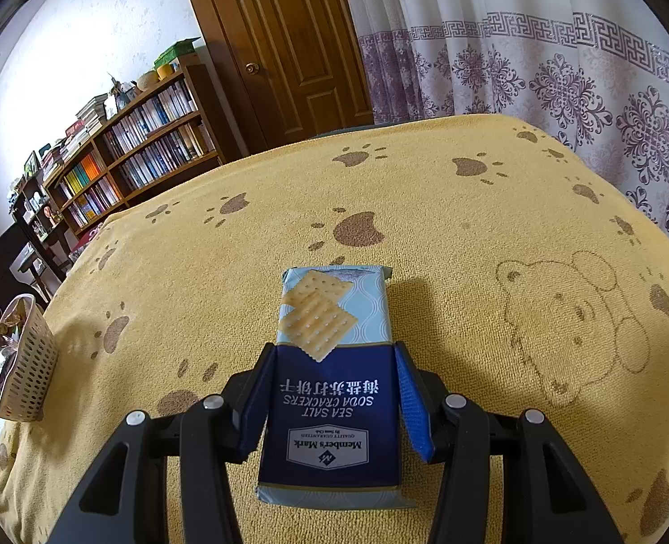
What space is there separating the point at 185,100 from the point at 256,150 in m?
0.552

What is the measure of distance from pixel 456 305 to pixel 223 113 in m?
1.631

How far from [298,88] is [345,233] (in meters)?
1.459

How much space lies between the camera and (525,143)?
0.250m

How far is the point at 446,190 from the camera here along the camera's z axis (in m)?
0.217

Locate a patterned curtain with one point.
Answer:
[562, 72]

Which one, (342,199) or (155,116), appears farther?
(155,116)

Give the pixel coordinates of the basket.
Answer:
[28,364]

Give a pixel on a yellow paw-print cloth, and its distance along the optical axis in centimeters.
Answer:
(472, 215), 18.8 centimeters

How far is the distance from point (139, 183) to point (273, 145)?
3.023 feet

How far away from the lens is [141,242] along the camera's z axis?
0.991 ft

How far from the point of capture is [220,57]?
42.54 inches

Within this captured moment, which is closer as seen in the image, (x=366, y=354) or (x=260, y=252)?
(x=366, y=354)

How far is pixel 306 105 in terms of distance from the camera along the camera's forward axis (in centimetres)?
134.1

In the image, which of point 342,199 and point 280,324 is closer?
point 280,324

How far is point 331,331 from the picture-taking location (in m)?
0.118

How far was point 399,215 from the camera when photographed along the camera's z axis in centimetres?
20.7

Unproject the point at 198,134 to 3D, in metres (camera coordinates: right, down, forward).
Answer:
(-0.733, -0.744, 1.229)

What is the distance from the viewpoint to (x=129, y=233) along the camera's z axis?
0.332 m

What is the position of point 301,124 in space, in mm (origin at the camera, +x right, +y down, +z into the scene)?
(-190, -848, 1420)
